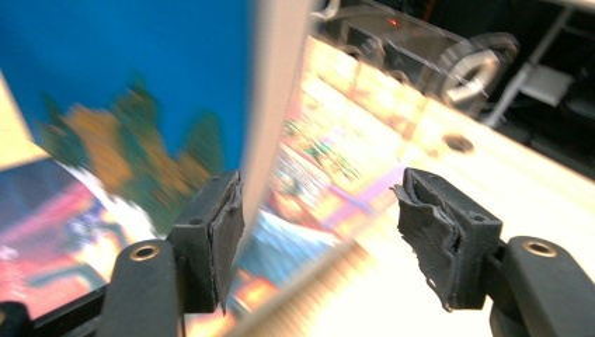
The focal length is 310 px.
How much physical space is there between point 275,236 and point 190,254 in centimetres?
10.1

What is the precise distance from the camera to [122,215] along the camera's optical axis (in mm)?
173

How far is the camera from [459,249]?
7.4 centimetres

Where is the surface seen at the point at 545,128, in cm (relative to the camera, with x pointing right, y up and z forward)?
(143.1, 23.6, 173.4)

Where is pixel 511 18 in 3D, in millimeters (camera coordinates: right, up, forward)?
(1033, 722, 1448)

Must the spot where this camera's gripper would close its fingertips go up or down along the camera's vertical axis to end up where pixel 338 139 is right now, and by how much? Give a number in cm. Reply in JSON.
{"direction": "up", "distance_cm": 3.2}

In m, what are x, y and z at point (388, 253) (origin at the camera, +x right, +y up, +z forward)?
(0.080, -0.073, 0.266)

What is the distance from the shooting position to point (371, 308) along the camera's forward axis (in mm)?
227

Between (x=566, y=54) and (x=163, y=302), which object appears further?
(x=566, y=54)

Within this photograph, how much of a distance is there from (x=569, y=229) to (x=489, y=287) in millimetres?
350

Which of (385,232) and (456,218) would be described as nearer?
(456,218)

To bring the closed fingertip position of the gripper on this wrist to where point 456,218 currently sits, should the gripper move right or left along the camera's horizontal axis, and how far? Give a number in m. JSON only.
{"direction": "right", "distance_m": 0.031}

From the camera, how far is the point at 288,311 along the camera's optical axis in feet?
0.712

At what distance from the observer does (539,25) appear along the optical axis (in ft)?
4.950

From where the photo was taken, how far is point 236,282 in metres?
0.146

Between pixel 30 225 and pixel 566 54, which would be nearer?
pixel 30 225

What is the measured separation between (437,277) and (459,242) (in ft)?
0.044

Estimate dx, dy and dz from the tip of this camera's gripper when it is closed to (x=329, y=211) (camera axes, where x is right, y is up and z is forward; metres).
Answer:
(0.011, -0.017, 0.071)

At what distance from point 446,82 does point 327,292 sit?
0.206m

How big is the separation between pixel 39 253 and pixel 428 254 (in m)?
0.178

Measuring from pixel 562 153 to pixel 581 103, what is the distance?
48.3cm

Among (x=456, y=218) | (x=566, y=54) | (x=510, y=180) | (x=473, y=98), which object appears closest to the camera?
(x=456, y=218)

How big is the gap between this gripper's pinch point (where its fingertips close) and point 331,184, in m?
0.089

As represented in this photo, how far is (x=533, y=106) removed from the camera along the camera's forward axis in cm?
175.9

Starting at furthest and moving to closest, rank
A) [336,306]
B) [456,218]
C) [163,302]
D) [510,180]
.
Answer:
[510,180], [336,306], [456,218], [163,302]

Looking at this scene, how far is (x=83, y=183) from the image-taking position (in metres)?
0.186

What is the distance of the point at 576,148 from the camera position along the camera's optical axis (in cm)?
165.6
